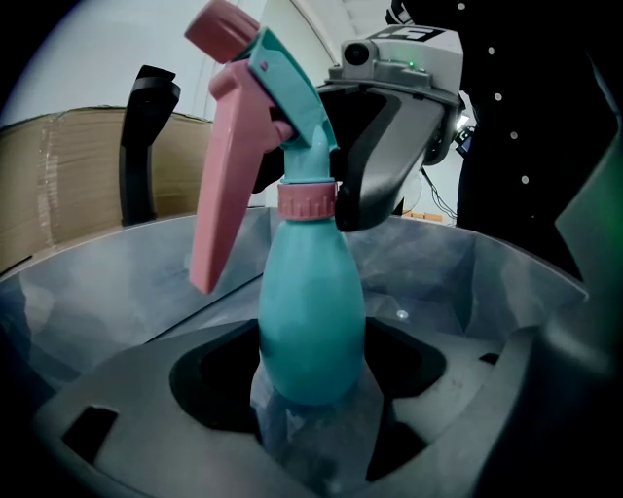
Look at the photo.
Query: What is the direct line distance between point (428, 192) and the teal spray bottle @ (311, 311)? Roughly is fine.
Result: Roughly 165 inches.
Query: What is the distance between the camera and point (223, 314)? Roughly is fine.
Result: Roughly 7 inches.
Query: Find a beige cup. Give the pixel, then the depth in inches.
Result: I don't see any beige cup in this image.
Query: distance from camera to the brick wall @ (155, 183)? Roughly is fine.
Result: I can't spot any brick wall.
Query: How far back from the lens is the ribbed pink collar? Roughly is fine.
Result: Roughly 2 inches.
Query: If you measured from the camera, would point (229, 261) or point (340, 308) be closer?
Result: Point (340, 308).
